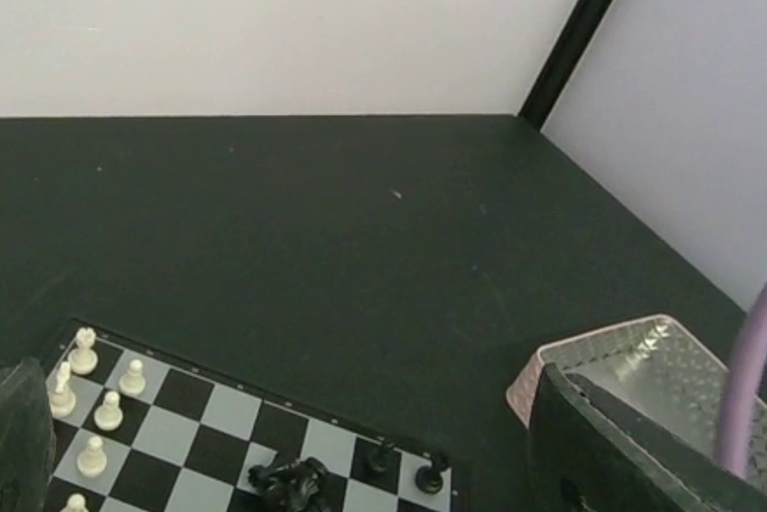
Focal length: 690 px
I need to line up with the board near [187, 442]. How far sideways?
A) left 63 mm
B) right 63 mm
A)
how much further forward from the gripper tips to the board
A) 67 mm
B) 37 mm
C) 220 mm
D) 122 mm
C)
